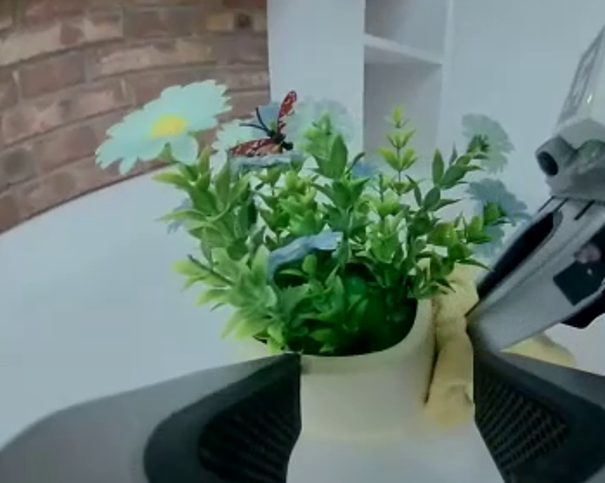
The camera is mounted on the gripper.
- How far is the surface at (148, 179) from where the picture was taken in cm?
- 45.1 centimeters.
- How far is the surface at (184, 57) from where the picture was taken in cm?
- 44.3 centimeters.
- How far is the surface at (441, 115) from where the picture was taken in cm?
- 49.9 centimeters.
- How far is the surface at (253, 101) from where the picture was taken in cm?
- 55.9 centimeters.
